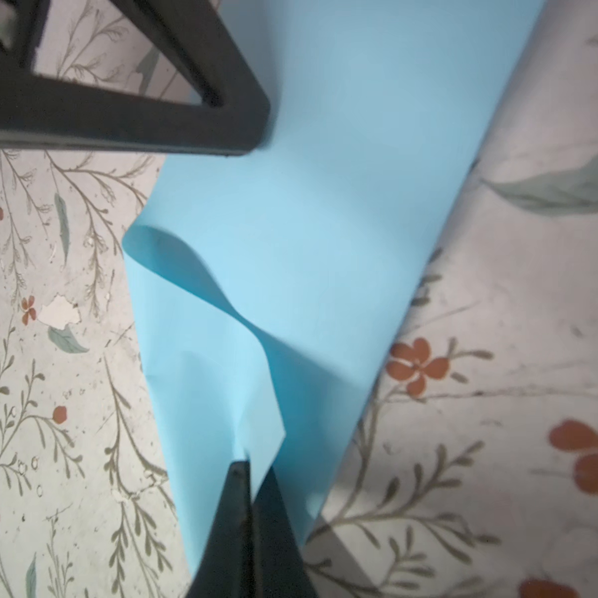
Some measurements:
To aim at the sheet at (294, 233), must I shift up or down in what my camera sees?
up
would 2 inches of forward travel leave the gripper short of the sheet
(Y/N)
N
Is the sheet right of the gripper or left of it?
right
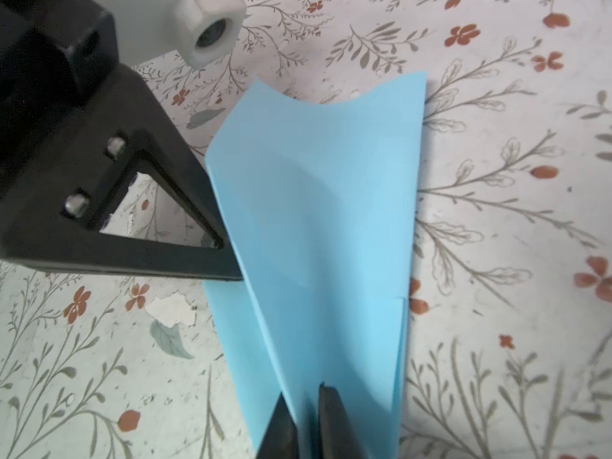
To aim at the paper at (325, 223), must I shift up or down in what my camera sees?
up
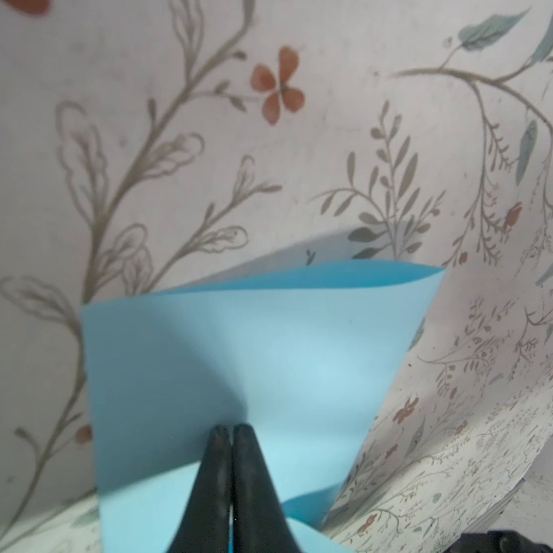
To aim at the curled sheet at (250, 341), must I shift up or down in what my camera sees?
up
